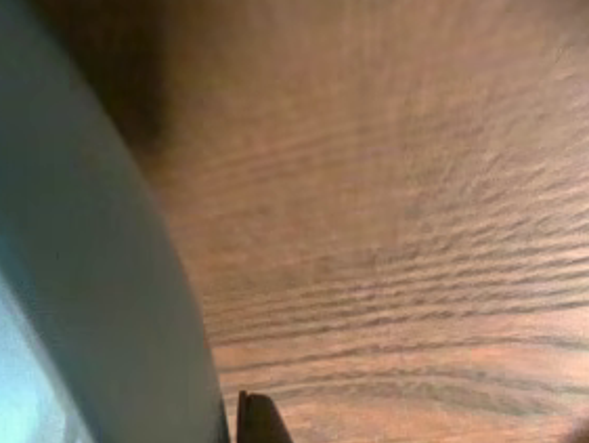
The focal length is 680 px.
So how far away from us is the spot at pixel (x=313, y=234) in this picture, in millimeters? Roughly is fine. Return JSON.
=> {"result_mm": 129}
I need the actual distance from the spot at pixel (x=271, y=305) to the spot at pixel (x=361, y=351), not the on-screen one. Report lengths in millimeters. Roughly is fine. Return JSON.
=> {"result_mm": 20}
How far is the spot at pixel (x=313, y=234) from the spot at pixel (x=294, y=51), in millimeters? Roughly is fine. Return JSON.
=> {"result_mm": 34}
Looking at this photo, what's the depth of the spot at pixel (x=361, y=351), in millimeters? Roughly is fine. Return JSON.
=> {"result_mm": 138}
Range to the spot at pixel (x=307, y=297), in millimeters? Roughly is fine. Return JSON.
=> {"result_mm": 135}
